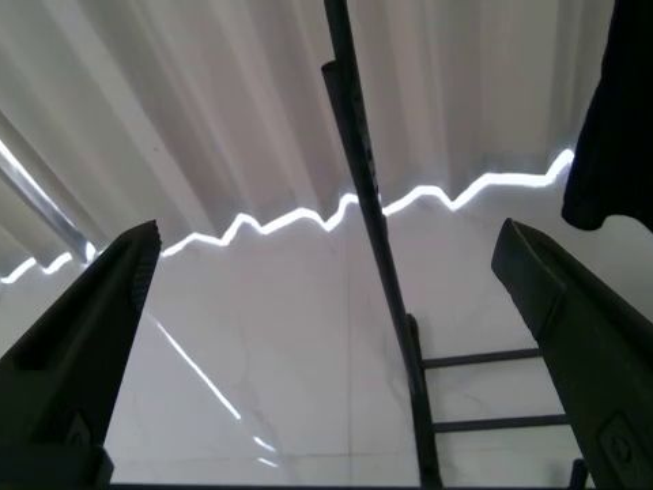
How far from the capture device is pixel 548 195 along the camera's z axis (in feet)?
3.764

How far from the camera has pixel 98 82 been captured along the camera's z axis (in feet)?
3.002

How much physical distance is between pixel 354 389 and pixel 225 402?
304 mm

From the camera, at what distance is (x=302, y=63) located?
0.948m

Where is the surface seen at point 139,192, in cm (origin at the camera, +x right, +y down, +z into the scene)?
(-51.7, -14.4, 118.0)

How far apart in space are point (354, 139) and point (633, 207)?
45.7cm

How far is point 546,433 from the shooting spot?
83.7 centimetres

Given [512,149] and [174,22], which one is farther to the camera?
[512,149]

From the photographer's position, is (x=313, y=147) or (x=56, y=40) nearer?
(x=56, y=40)

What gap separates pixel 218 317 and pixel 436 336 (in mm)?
555

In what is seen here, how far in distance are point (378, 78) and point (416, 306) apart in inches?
20.79

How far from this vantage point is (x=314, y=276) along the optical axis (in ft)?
3.871

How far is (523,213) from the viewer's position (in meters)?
1.130

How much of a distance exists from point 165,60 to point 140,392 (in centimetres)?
79.4

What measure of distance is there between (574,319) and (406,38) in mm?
877

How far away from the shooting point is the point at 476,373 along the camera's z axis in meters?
0.938

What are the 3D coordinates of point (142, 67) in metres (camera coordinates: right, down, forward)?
(-0.397, -0.382, 0.919)

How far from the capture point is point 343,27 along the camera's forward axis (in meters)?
0.378

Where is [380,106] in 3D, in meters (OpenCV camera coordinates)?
(0.120, -0.315, 1.026)

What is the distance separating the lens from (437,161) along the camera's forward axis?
1.143 meters

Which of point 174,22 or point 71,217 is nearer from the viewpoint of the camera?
point 174,22
